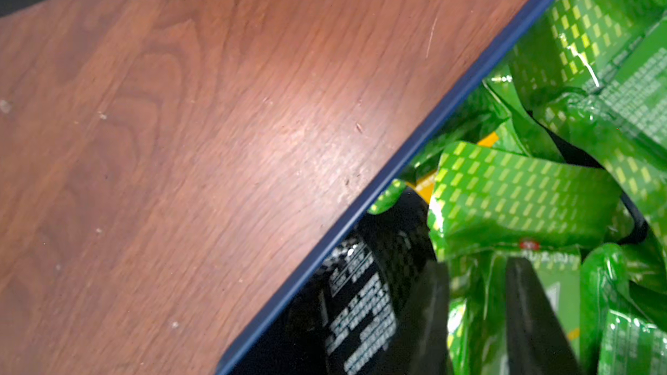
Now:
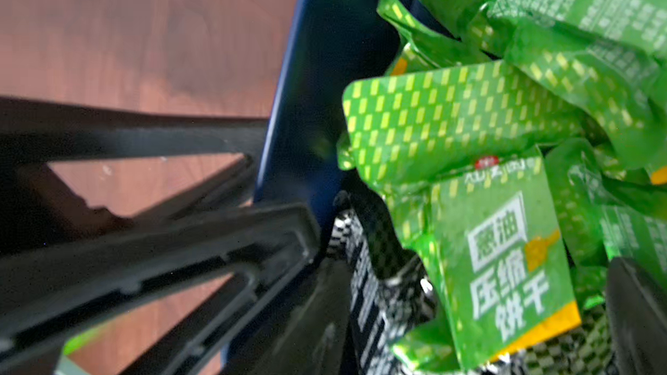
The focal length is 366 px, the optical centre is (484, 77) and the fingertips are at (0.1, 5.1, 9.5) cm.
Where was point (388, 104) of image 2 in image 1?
[480, 171]
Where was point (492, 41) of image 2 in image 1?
[562, 125]
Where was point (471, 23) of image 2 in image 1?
[548, 104]
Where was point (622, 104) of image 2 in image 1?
out of view
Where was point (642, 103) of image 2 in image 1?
out of view
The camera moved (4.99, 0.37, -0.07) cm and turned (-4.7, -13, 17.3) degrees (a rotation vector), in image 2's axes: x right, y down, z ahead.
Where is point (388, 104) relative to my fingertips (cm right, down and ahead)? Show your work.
In image 1: (480, 171)
Lens distortion: small
With the camera's turn undone = (480, 171) rotated by (4.7, 13, -17.3) degrees = (587, 127)
Parallax in x = 587 - 388 = 199 px
Pixels from centre = 587 - 484 = 103 px
Depth = (focal length · move right - pixels from centre · move ahead) / parallax = (366 · 4.99 - 103 · (-0.07)) / 199 = (1826.34 - (-7.21)) / 199 = 1833.55 / 199 = 9.2 cm
Right of the camera = (x - centre x) · depth / focal length = (388 - 484) · 9.2 / 366 = -2.4 cm
Down from the camera = (y - centre y) · depth / focal length = (104 - 77) · 9.2 / 366 = 0.7 cm
Offset = (right, down, depth) - fingertips = (-2.4, 0.7, 9.2) - (0.1, 5.1, 9.5) = (-2.5, -4.4, -0.3) cm
Is that point where the fingertips would close? no
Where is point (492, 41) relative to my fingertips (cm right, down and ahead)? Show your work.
In image 1: (562, 125)
Lens distortion: small
With the camera's turn undone = (562, 125) rotated by (4.7, 13, -17.3) degrees = (660, 57)
Parallax in x = 660 - 492 = 168 px
Pixels from centre = 660 - 484 = 176 px
Depth = (focal length · move right - pixels from centre · move ahead) / parallax = (366 · 4.99 - 176 · (-0.07)) / 168 = (1826.34 - (-12.32)) / 168 = 1838.66 / 168 = 10.9 cm
Right of the camera = (x - centre x) · depth / focal length = (492 - 484) · 10.9 / 366 = 0.2 cm
Down from the camera = (y - centre y) · depth / focal length = (41 - 77) · 10.9 / 366 = -1.1 cm
Offset = (right, down, depth) - fingertips = (0.2, -1.1, 10.9) - (0.1, 5.1, 9.5) = (0.1, -6.2, 1.4) cm
Is that point where the fingertips would close? no
